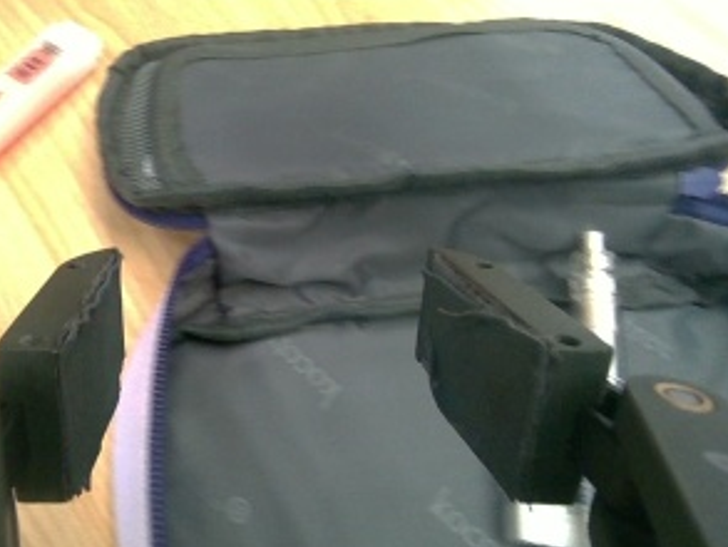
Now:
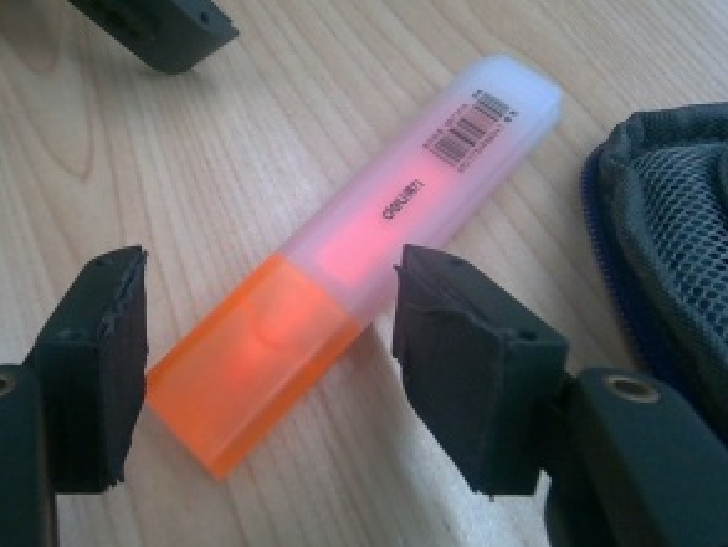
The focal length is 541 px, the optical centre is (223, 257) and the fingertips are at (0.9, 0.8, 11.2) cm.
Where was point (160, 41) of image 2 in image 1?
out of view
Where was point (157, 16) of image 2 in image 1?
out of view
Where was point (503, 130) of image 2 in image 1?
[55, 61]
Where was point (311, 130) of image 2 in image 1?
out of view
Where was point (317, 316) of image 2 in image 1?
out of view
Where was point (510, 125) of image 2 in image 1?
[59, 58]
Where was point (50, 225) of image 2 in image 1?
out of view
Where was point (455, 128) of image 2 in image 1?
[27, 61]
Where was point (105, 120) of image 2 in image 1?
out of view
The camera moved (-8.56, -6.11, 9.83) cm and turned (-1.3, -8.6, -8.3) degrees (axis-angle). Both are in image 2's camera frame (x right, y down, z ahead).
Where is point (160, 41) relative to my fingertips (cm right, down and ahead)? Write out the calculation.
Match in image 1: out of view, so can't triangulate
Estimated depth ≈ 13.5 cm
Right of the camera = (x − centre x) × depth ÷ focal length = (160 − 223) × 13.5 ÷ 541 = -1.6 cm
Down from the camera = (y − centre y) × depth ÷ focal length = (41 − 257) × 13.5 ÷ 541 = -5.4 cm
From the fingertips = (right, down, depth) − fingertips = (-1.6, -5.4, 13.5) − (0.9, 0.8, 11.2) = (-2.5, -6.2, 2.3) cm
Between the fingers? no
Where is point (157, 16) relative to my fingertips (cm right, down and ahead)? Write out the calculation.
Match in image 1: out of view, so can't triangulate
Estimated depth ≈ 12.9 cm
Right of the camera = (x − centre x) × depth ÷ focal length = (157 − 223) × 12.9 ÷ 541 = -1.6 cm
Down from the camera = (y − centre y) × depth ÷ focal length = (16 − 257) × 12.9 ÷ 541 = -5.7 cm
From the fingertips = (right, down, depth) − fingertips = (-1.6, -5.7, 12.9) − (0.9, 0.8, 11.2) = (-2.5, -6.5, 1.7) cm
Between the fingers? no
